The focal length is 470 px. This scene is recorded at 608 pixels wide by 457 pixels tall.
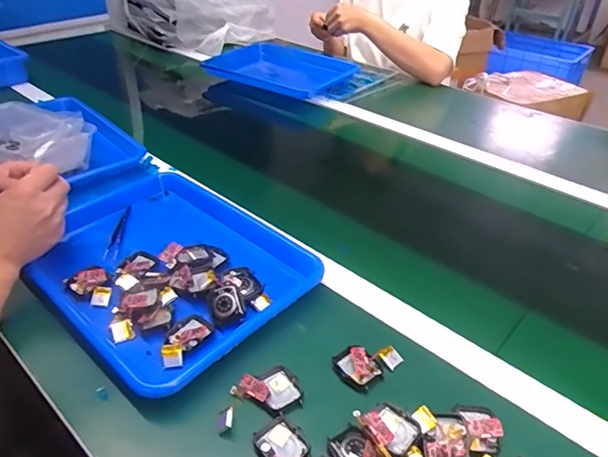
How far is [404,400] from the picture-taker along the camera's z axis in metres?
0.455

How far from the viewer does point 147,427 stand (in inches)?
16.80

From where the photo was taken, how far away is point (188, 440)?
41.8 centimetres

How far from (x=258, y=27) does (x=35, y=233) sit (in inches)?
41.34

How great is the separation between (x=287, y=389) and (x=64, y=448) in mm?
318

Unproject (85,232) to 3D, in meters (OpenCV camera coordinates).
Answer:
(-0.293, 0.005, 0.637)

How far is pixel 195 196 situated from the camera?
2.331 ft

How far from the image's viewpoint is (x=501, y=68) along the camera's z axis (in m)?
2.616

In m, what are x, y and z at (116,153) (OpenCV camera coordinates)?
(-0.332, -0.132, 0.839)

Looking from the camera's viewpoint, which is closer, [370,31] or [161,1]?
[370,31]

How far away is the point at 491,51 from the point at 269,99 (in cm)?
184.8

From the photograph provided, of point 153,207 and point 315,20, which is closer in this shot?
point 153,207

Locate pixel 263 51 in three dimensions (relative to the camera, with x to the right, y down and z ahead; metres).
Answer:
(-0.104, -0.459, 1.230)

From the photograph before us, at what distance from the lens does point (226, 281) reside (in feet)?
1.737

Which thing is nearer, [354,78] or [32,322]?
[32,322]

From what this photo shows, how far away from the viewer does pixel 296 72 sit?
130.1cm

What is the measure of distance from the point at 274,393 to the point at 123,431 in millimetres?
138

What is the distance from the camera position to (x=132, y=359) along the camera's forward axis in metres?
0.471

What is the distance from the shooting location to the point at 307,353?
0.481 m

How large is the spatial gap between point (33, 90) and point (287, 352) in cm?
107.0

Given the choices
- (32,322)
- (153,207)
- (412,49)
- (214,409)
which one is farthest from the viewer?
(412,49)

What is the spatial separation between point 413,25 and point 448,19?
86mm

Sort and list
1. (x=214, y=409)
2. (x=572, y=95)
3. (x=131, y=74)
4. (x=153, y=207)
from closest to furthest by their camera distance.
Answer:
(x=214, y=409) < (x=153, y=207) < (x=131, y=74) < (x=572, y=95)
